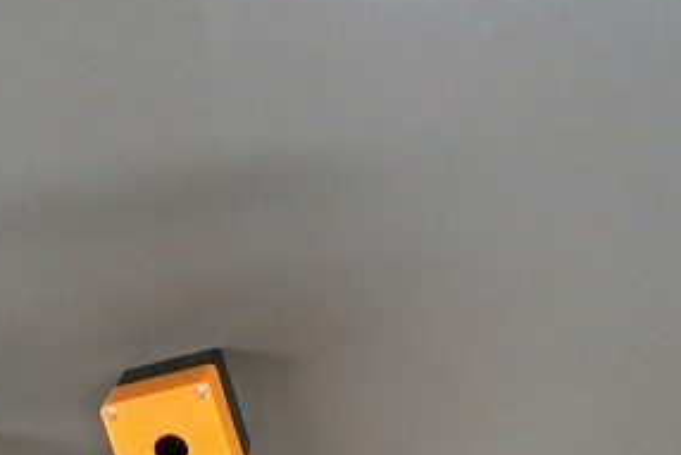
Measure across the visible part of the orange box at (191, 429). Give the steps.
Real size ≈ 8.0 cm
Edges: (116, 454), (238, 415)
Apparent size = √((238 − 116)² + (454 − 415)²) = 128 px
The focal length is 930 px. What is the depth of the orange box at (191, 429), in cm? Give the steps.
Depth = focal length × real size ÷ apparent size = 930 × 8.0 ÷ 128 = 58.1 cm
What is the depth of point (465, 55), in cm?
58.6
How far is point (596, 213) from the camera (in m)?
0.601
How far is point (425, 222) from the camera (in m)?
0.607
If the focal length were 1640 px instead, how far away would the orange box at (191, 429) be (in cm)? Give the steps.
Depth = focal length × real size ÷ apparent size = 1640 × 8.0 ÷ 128 = 102.5 cm
